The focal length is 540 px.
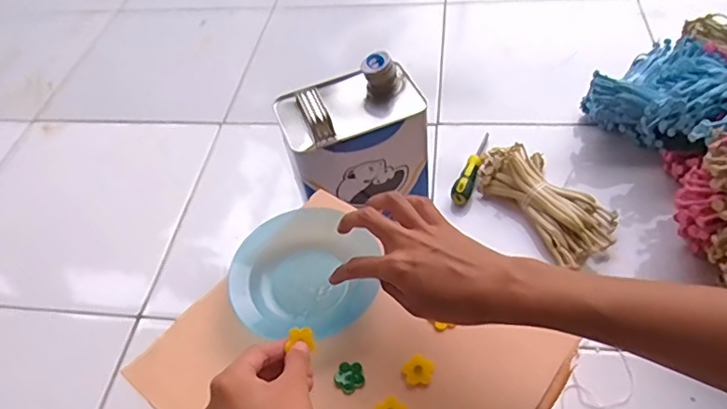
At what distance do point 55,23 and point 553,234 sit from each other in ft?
3.87

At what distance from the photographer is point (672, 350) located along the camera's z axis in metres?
0.31

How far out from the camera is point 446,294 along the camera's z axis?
14.43 inches

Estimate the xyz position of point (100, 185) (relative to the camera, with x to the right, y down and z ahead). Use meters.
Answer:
(-0.478, -0.035, 0.980)

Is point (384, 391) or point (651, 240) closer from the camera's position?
point (384, 391)

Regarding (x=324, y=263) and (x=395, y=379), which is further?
(x=324, y=263)

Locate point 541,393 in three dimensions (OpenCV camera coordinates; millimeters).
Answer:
(129, 137, 392)

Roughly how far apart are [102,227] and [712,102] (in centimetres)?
97.5

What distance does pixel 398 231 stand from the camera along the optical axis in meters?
0.40

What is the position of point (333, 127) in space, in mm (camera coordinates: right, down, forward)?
(-34, -86, 605)

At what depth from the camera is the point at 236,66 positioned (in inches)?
43.94

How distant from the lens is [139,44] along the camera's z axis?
3.789ft

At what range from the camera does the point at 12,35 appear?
1.23 m

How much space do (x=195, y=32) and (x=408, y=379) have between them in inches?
38.82

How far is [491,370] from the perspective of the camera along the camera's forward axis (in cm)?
41.2

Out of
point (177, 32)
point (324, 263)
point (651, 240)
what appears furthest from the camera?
point (177, 32)

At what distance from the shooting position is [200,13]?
1205 mm

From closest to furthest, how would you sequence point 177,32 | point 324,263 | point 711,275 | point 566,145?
1. point 324,263
2. point 711,275
3. point 566,145
4. point 177,32

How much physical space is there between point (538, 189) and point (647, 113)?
0.18 meters

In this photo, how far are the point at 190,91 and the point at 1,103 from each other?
15.14 inches

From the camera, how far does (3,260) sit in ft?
2.90

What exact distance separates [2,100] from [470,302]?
1.11 metres

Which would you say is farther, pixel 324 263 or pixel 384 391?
pixel 324 263
